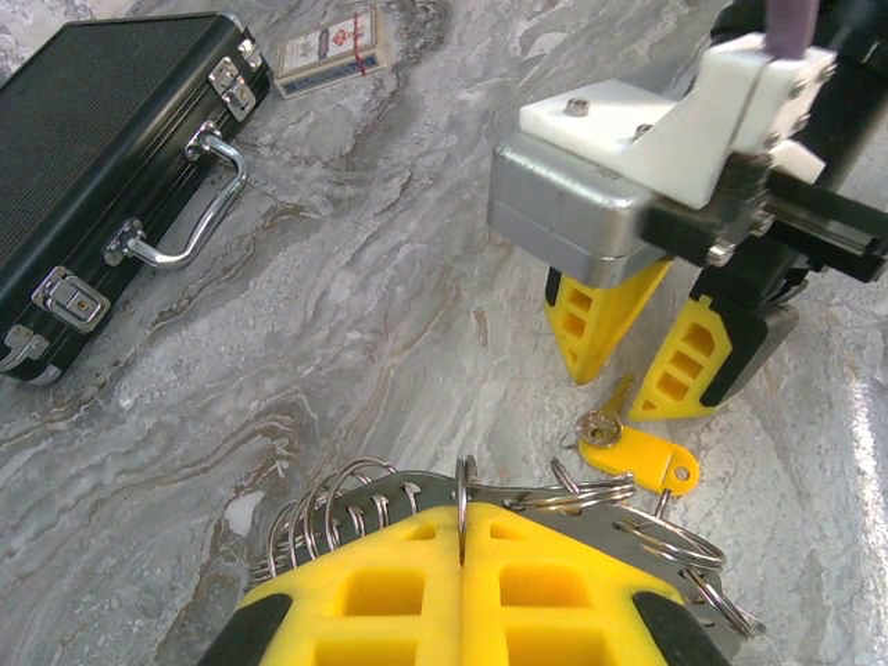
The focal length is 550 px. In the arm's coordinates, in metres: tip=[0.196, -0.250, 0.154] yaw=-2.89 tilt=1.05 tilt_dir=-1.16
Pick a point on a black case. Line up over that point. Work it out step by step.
Black case: at (103, 111)
Where the gripper would land: (558, 619)
Error right in the picture: about -0.269 m
Error up in the picture: about 0.311 m
Picture right, in the arm's axes = (cos(yaw), sin(yaw)) = (cos(-2.89), sin(-2.89)) = (-0.969, -0.249)
Picture up, in the arm's axes = (-sin(yaw), cos(yaw)) = (0.249, -0.969)
Move = error right * picture right + error up * picture up = -0.269 * (-0.969, -0.249) + 0.311 * (0.249, -0.969) = (0.338, -0.234) m
Goal = tip + move = (0.196, -0.250) + (0.338, -0.234) = (0.534, -0.484) m
Length of the move = sqrt(0.338^2 + (-0.234)^2) = 0.411 m
Already lined up (within 0.02 m)? 0.411 >= 0.02, so no
